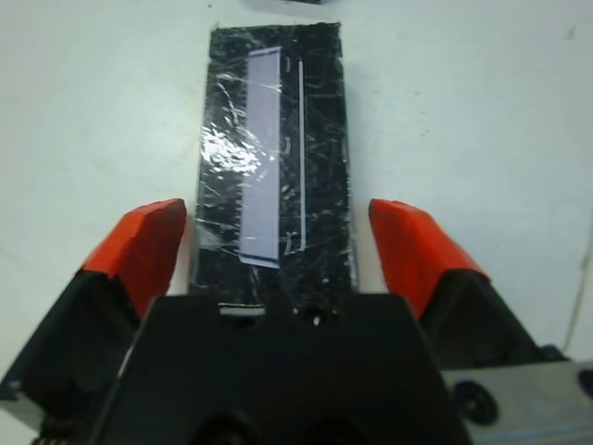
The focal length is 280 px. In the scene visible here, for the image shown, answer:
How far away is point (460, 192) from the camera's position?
0.419ft

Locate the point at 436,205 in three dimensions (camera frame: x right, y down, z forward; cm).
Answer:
(7.2, -1.3, 12.6)

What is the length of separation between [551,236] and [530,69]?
0.090 meters

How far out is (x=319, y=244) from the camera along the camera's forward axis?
0.102m

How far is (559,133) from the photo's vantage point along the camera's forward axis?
0.134 meters

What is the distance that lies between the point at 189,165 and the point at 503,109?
0.156 meters

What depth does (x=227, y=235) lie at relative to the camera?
0.339ft

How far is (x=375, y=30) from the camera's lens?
146 mm

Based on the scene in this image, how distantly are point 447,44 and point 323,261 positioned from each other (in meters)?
0.137

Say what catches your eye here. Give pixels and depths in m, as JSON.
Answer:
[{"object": "lid", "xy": [275, 157], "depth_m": 0.109}]

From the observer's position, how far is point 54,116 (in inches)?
5.08

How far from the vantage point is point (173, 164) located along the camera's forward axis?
0.420 ft

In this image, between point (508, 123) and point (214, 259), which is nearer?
point (214, 259)

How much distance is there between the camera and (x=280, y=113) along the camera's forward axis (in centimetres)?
11.3

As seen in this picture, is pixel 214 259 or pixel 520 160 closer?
pixel 214 259

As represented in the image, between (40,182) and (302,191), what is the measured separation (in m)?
0.116

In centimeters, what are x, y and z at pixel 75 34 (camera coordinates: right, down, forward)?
(-10.4, -10.1, 13.9)

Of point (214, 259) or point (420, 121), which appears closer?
point (214, 259)
